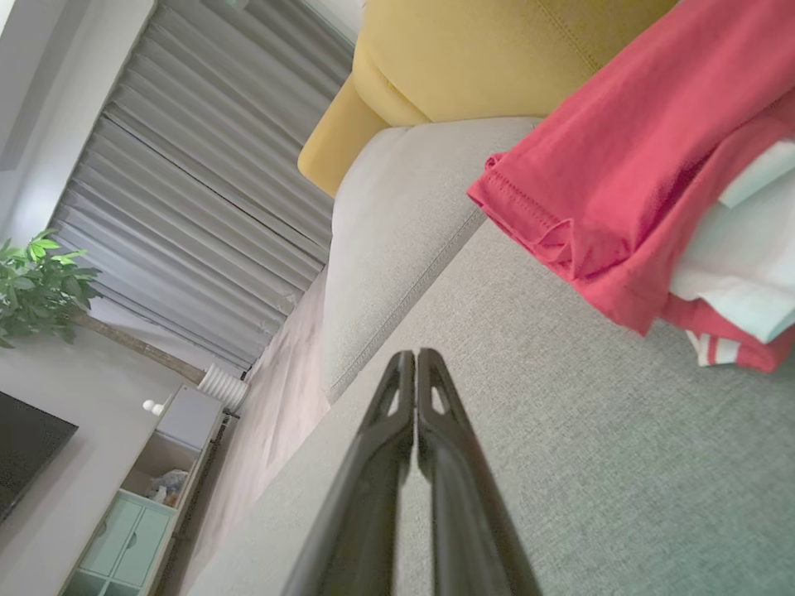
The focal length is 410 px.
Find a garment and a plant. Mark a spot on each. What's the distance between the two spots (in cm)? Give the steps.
Garment: at (659, 181), depth ≈ 14.1 cm
Plant: at (33, 285), depth ≈ 262.7 cm
Gap across the image ≈ 261.3 cm
Depth gap = 262.7 - 14.1 = 248.6 cm
Distance = sqrt(gap across the image^2 + depth gap^2) = sqrt(261.3^2 + 248.6^2) = 360.7 cm
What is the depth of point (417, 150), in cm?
98.0
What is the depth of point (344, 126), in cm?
248.5
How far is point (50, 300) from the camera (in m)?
2.734
